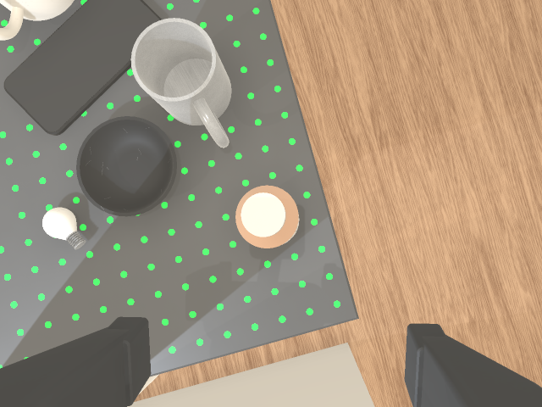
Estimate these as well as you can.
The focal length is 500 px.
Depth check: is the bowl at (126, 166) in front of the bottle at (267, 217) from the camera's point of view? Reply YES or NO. NO.
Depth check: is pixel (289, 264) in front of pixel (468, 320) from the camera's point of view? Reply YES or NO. YES.
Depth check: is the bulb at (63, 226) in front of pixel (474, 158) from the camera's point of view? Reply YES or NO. YES.
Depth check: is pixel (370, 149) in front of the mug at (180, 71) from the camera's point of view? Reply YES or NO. NO.
